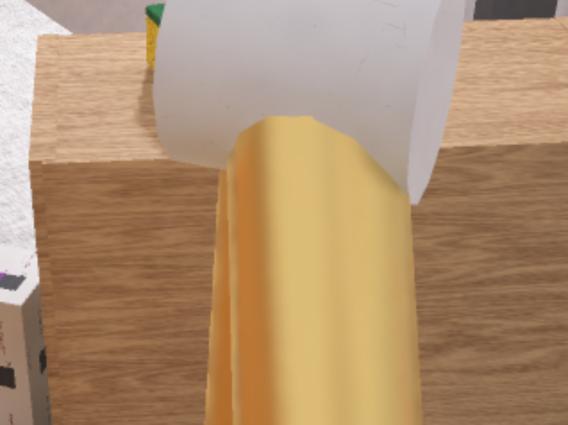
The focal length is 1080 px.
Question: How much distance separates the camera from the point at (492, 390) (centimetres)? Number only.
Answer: 72.9

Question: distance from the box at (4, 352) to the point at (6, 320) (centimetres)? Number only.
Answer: 3.3

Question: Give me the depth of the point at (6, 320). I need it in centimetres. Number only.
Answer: 84.4

